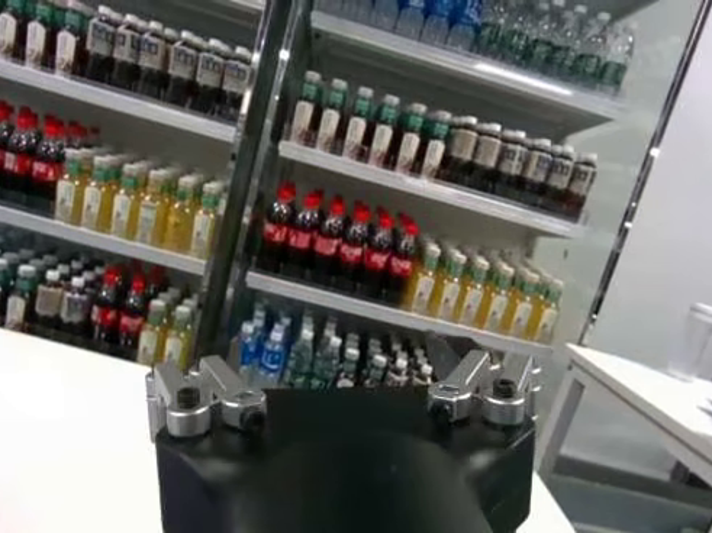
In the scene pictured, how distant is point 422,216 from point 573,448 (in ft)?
4.395

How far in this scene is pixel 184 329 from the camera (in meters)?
1.308

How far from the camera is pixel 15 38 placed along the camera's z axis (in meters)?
1.181

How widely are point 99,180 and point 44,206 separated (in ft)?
0.549

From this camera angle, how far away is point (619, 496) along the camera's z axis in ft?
7.151

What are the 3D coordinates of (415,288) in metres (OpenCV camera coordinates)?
(0.164, 0.062, 1.336)

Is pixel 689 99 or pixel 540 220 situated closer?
pixel 540 220

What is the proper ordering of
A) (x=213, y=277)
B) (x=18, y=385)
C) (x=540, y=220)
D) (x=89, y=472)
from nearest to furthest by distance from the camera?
1. (x=89, y=472)
2. (x=18, y=385)
3. (x=213, y=277)
4. (x=540, y=220)

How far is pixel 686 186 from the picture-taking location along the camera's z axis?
6.245 ft

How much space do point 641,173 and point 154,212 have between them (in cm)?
124.7

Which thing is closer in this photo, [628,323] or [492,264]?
[492,264]

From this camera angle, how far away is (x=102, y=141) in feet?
4.941

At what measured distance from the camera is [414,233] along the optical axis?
4.398 feet

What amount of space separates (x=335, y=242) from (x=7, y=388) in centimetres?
96.1

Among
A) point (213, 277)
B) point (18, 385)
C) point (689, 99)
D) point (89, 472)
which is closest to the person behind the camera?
point (89, 472)

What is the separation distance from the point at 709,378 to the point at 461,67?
70.83 inches

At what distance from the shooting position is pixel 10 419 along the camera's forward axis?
36.0 cm

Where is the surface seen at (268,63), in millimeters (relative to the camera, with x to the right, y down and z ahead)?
(-200, -466, 1101)

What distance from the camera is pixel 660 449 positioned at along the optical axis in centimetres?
218.0

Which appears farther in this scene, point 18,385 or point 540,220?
point 540,220

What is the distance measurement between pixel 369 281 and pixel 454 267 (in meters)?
0.239

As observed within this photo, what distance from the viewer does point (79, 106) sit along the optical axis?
4.861 feet

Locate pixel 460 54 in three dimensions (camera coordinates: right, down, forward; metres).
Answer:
(0.277, -0.563, 1.284)
